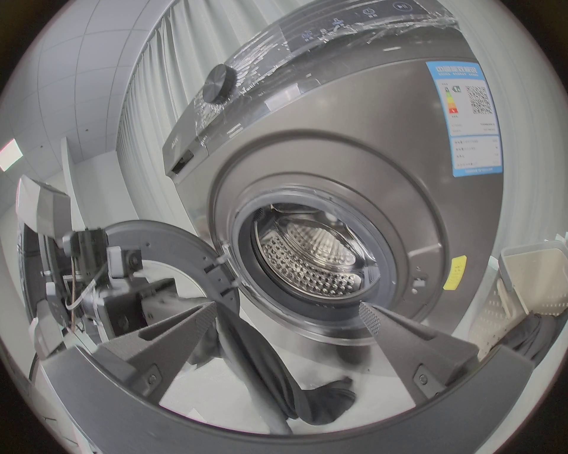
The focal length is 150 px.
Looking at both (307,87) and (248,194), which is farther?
(248,194)

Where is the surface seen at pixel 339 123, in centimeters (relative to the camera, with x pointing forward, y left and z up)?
(13.0, -5.4, 10.1)

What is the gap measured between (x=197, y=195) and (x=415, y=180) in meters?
0.378

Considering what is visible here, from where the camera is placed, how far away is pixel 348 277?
0.550m

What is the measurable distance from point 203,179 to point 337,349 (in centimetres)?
52.1

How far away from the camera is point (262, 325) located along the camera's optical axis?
1.590ft

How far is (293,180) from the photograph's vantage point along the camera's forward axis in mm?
199

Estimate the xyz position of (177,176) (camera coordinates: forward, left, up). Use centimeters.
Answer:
(32.7, 26.9, 12.6)

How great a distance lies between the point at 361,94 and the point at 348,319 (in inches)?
13.96

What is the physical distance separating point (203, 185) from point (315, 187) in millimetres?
225

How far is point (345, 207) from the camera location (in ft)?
0.572

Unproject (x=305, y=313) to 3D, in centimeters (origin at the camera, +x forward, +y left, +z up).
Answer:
(35.1, -5.2, -21.6)

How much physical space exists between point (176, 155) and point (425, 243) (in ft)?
1.496

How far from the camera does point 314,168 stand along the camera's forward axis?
0.175 metres

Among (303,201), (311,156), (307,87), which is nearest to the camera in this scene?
(307,87)

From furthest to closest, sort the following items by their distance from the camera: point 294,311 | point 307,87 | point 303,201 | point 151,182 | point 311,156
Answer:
point 151,182 > point 294,311 > point 303,201 > point 311,156 > point 307,87

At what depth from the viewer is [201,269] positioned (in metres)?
0.324

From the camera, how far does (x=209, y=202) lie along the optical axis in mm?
303

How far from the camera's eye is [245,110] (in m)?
0.166

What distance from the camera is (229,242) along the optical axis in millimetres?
341

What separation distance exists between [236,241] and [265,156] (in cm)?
19.2

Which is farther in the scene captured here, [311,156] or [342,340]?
[342,340]
